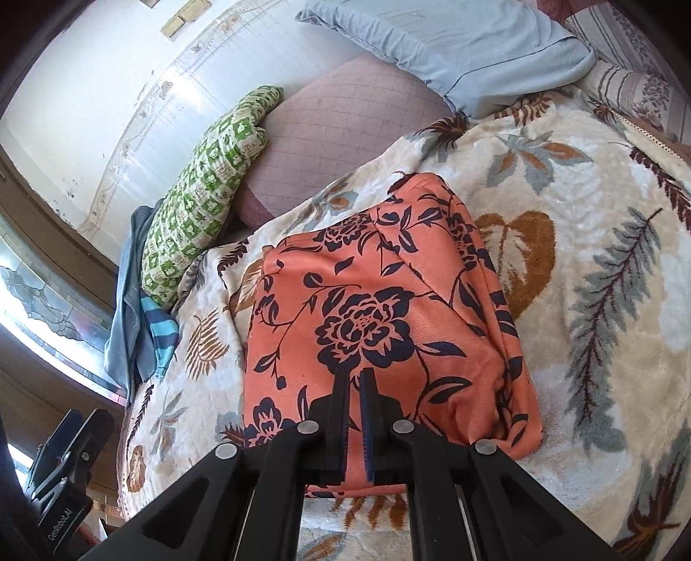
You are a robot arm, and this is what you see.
How much distance separates the camera from pixel (x=189, y=299)? (in metres)
approximately 0.557 m
Which is the closer of the two, pixel (x=463, y=238) or pixel (x=240, y=223)?
pixel (x=463, y=238)
How far apart, point to point, are pixel (x=295, y=363) and pixel (x=240, y=223)? (in metres)
approximately 0.549 m
How far does pixel (x=215, y=413) lie from the point of view of this shot? (in metres)
approximately 0.308 m
How far back from the lens is pixel (x=295, y=363)? (in metres)
approximately 0.192 m
